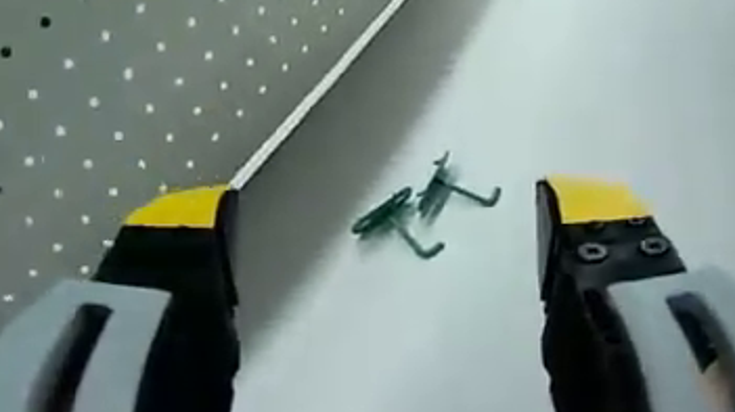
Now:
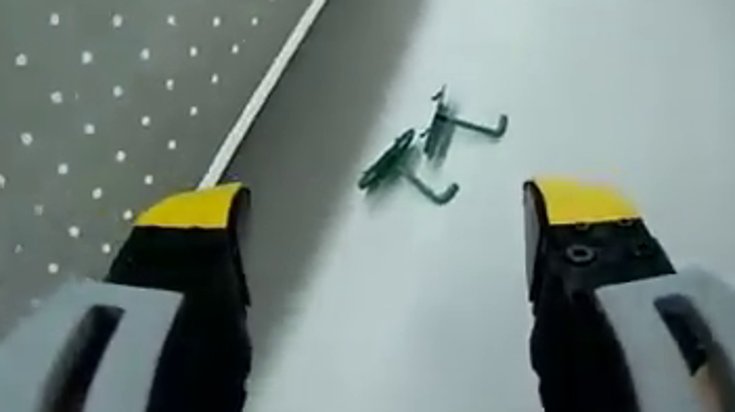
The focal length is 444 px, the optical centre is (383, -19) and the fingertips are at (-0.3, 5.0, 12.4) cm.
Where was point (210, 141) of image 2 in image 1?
[225, 167]
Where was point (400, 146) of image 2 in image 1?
[396, 201]
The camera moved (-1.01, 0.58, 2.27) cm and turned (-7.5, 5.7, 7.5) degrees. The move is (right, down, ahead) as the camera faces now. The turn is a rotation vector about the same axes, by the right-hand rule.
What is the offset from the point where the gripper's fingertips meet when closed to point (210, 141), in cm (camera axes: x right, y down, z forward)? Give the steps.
Same point in image 1: (225, 167)
Lens distortion: too large to triangulate
Depth ≈ 25.5 cm
Right of the camera ≈ -11.0 cm
Down from the camera ≈ 10.2 cm
From the fingertips = (right, down, depth) − fingertips = (-11.0, 10.2, 25.5) − (-0.3, 5.0, 12.4) = (-10.7, 5.2, 13.1) cm
If I closed now, would that point be between the fingertips? no
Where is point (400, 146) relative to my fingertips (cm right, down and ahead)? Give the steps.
Same point in image 1: (396, 201)
Lens distortion: too large to triangulate
Depth ≈ 23.4 cm
Right of the camera ≈ 0.9 cm
Down from the camera ≈ 9.2 cm
From the fingertips = (right, down, depth) − fingertips = (0.9, 9.2, 23.4) − (-0.3, 5.0, 12.4) = (1.2, 4.2, 11.0) cm
If I closed now, would that point be between the fingertips? no
